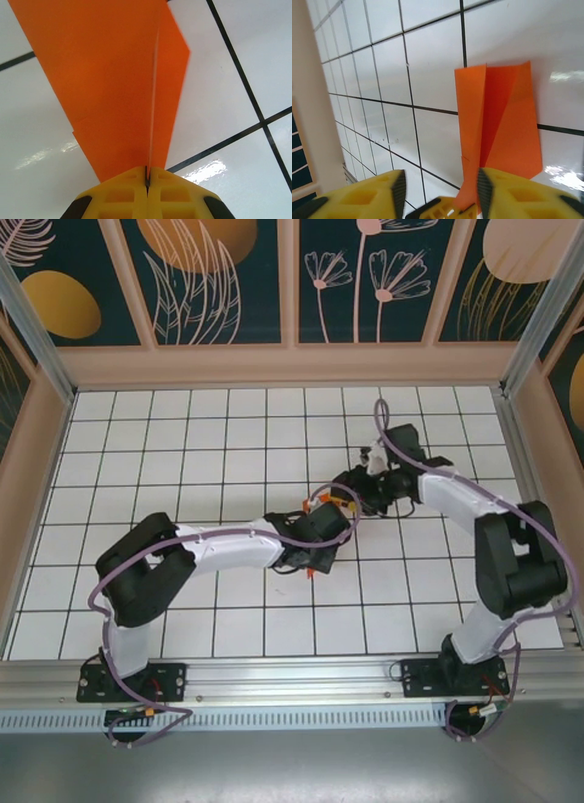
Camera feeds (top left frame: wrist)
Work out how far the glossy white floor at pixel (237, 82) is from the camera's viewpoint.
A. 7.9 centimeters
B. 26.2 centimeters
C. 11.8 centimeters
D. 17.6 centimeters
C. 11.8 centimeters
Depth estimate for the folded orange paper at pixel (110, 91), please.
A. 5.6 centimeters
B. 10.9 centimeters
B. 10.9 centimeters
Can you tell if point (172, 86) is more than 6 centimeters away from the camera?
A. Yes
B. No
A. Yes
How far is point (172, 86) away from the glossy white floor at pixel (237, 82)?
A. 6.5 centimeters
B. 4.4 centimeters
B. 4.4 centimeters
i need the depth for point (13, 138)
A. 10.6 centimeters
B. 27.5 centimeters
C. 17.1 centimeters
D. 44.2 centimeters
A. 10.6 centimeters
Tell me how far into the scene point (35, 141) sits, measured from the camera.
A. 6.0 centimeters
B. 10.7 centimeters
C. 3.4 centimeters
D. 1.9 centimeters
B. 10.7 centimeters
